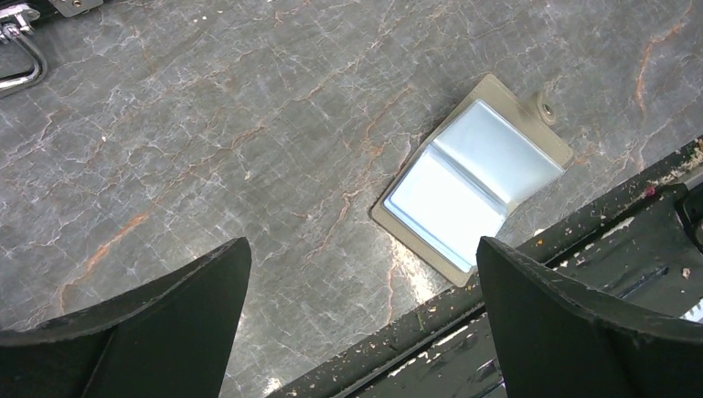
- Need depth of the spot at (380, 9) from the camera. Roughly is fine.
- That's 349 millimetres.
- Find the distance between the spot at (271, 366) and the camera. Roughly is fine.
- Close to 308 millimetres.
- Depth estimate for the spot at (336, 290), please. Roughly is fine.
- Roughly 322 millimetres from the viewpoint.
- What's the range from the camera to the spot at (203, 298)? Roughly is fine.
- 107 millimetres, roughly.
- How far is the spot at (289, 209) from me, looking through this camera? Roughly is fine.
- The spot at (289, 209) sits about 320 millimetres away.
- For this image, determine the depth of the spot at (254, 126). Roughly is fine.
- 320 millimetres.
